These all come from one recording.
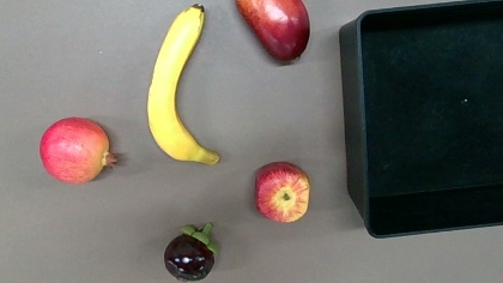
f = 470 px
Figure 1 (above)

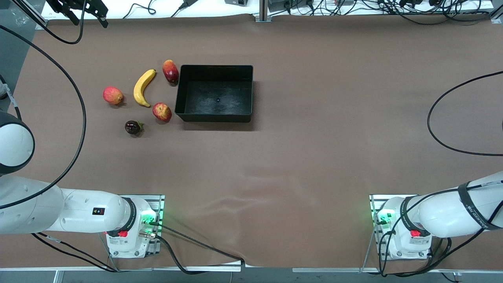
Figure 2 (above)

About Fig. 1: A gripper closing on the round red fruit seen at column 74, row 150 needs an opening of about 78 millimetres.
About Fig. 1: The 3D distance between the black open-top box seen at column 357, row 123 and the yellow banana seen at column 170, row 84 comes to 210 millimetres.
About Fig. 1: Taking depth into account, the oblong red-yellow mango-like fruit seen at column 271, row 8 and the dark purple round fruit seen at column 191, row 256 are 298 millimetres apart.
